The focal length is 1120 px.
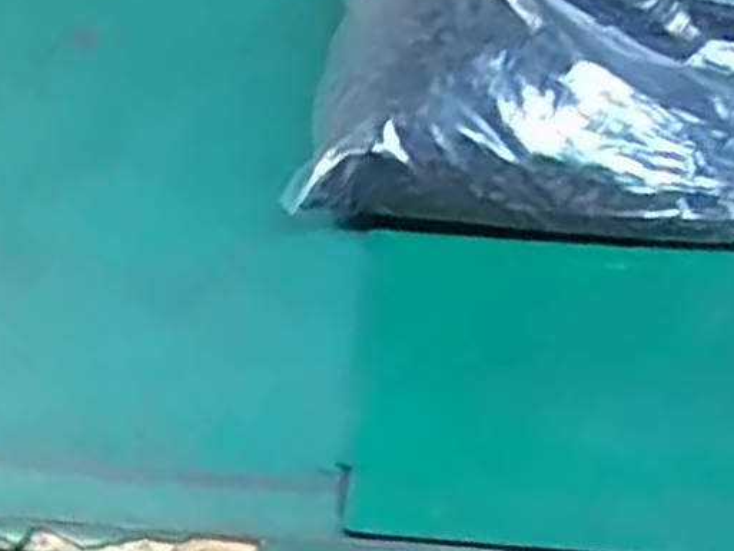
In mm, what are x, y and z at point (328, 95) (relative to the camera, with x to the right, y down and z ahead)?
(-22, -101, 641)

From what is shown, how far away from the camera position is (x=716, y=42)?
622mm

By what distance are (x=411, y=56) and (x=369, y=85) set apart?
0.087ft

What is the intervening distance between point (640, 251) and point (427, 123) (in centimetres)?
13.6

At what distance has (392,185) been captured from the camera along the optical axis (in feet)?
1.958

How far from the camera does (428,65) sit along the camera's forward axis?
0.596 metres

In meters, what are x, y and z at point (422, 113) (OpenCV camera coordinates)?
(0.029, -0.083, 0.587)

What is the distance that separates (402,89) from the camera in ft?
1.952

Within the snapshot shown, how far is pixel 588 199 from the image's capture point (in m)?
0.589

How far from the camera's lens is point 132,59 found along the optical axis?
29.46 inches

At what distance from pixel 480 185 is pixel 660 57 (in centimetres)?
12.9

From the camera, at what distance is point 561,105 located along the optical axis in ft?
1.929

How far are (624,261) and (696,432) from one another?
4.15 inches

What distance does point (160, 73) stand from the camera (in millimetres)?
741

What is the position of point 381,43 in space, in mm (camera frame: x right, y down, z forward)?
(8, -123, 611)

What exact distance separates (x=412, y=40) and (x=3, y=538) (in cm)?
33.0

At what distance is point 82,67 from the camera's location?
0.763m

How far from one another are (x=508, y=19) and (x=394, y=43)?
6.2 cm
